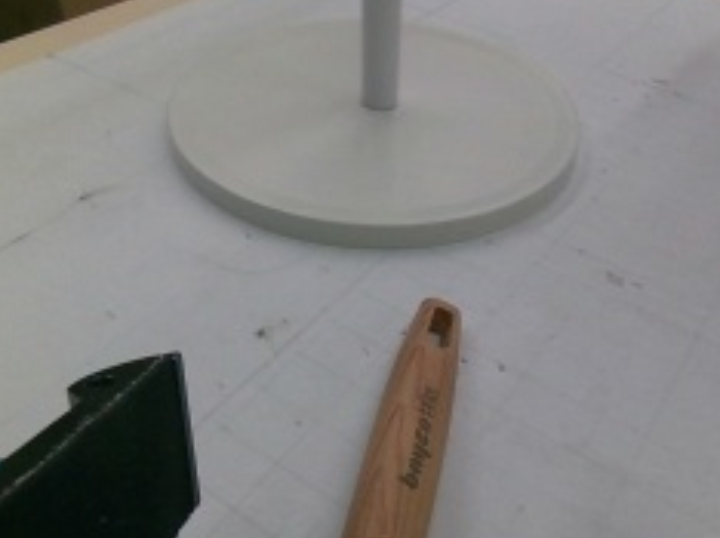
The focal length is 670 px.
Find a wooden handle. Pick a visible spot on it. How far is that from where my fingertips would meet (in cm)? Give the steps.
Where the fingertips would meet: at (500, 392), depth ~ 11.4 cm
Wooden handle: at (386, 527), depth ~ 17.3 cm
Ahead = object depth - fingertip depth = 17.3 - 11.4 = 5.9 cm
Right of the fingertips ~ -2.4 cm
Down from the fingertips ~ 3.9 cm
Distance = sqrt(ahead**2 + right**2 + down**2) = sqrt(5.9**2 + (-2.4)**2 + 3.9**2) = 7.5 cm
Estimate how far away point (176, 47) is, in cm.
39.7
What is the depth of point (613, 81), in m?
0.413
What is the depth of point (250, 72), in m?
0.360
